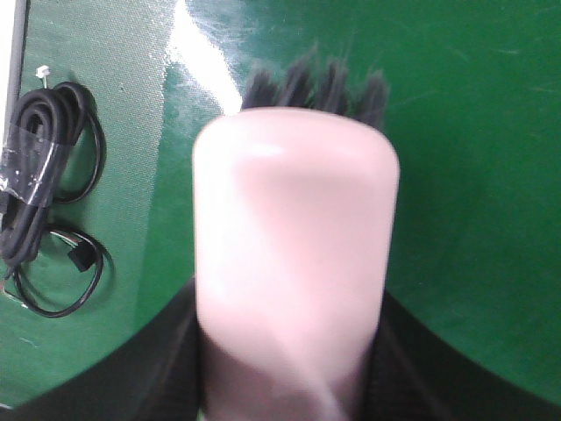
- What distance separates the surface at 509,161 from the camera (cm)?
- Approx. 22.5 centimeters.
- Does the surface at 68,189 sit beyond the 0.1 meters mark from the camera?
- Yes.
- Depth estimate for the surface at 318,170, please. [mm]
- Approx. 81 millimeters.
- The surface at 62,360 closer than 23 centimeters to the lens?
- No.
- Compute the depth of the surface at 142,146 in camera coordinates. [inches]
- Approx. 9.8 inches.
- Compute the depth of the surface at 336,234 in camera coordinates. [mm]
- Approx. 86 millimeters.
